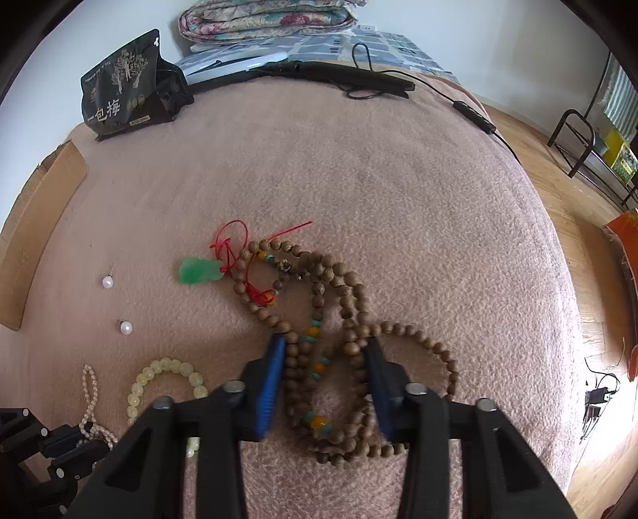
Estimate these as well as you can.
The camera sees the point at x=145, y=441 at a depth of 4.7 centimeters.
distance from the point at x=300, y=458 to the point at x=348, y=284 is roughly 9.1 centimeters
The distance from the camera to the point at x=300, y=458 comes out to 9.4 centimeters.
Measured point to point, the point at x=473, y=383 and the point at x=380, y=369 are 6.9 centimeters apart.
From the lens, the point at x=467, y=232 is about 14.8 centimeters away.
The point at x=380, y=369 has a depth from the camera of 8.6 centimeters.
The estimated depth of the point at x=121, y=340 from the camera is 11.6 centimeters.
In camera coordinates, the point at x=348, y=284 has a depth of 12.4 centimeters.
